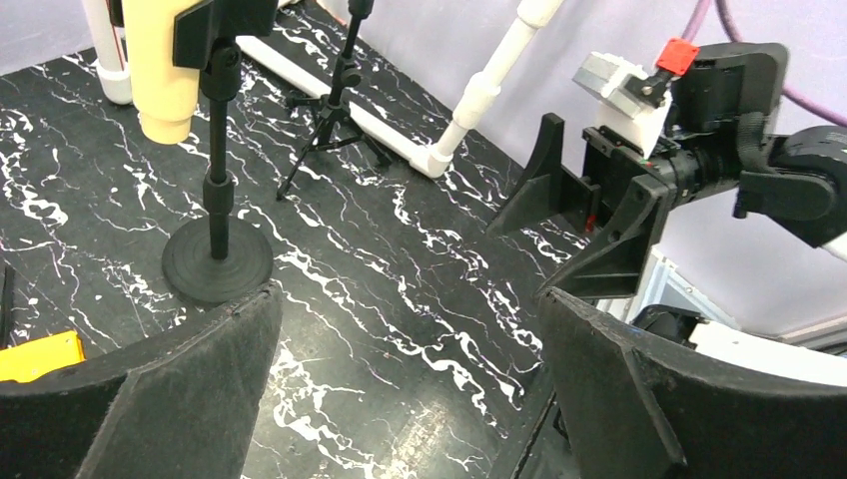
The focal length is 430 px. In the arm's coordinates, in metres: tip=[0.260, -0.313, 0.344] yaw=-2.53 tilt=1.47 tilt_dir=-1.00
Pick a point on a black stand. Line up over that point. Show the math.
Black stand: at (334, 115)
Where the gripper would land: (290, 441)
Offset right in the image ≈ -0.015 m (measured parallel to the ground, though from here the point appears right of the landing spot)
Offset up in the image ≈ 0.346 m
Image right, in the arm's axes = (cos(yaw), sin(yaw)) = (cos(-2.53), sin(-2.53)) = (-0.819, -0.574)
Image up, in the arm's axes = (-sin(yaw), cos(yaw)) = (0.574, -0.819)
Move = offset right * image right + offset up * image up = -0.015 * (-0.819, -0.574) + 0.346 * (0.574, -0.819) = (0.211, -0.275) m
Target = tip + move = (0.260, -0.313) + (0.211, -0.275) = (0.471, -0.588) m
Length of the move = sqrt(0.211^2 + (-0.275)^2) = 0.347 m
Lined up before moving (within 0.02 m)? 0.347 >= 0.02, so no
